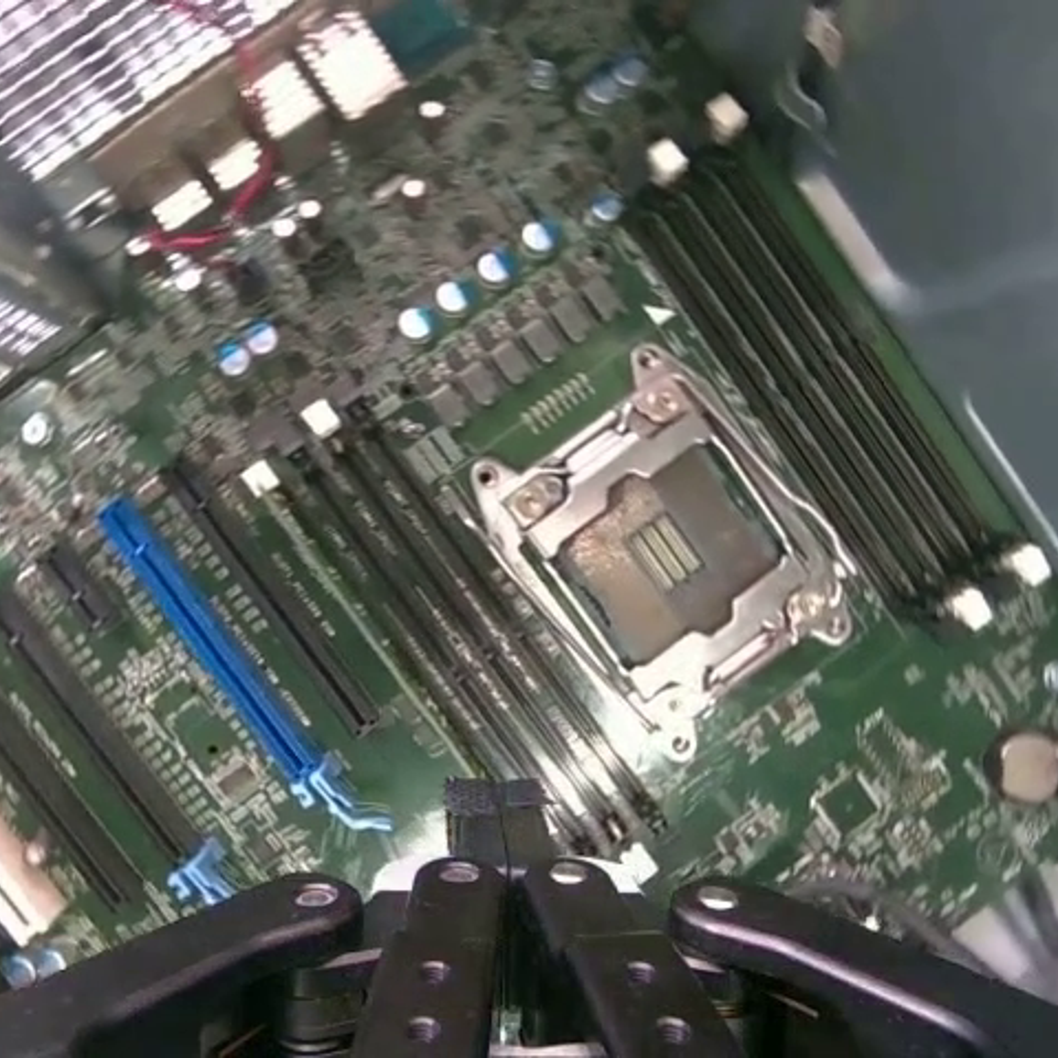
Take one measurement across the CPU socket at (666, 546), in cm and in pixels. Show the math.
True size ≈ 8.3 cm
Edge pixels: (576, 435), (762, 664)
Apparent size = √((762 - 576)² + (664 - 435)²) = 295 px
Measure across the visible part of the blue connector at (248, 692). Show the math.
True size ≈ 10.8 cm
Edge pixels: (102, 512), (360, 830)
Apparent size = √((360 - 102)² + (830 - 512)²) = 409 px
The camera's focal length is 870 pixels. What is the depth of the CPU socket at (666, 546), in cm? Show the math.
Distance = focal length × true size / apparent size = 870 × 8.3 / 295 = 24.5 cm
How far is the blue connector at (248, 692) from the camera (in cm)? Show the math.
Distance = focal length × true size / apparent size = 870 × 10.8 / 409 = 23.0 cm
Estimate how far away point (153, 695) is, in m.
0.241
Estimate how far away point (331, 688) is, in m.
0.233
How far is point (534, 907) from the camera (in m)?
0.102
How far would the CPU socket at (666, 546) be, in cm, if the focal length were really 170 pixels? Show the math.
Distance = focal length × true size / apparent size = 170 × 8.3 / 295 = 4.8 cm
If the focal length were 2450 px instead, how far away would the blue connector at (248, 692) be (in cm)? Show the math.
Distance = focal length × true size / apparent size = 2450 × 10.8 / 409 = 64.7 cm
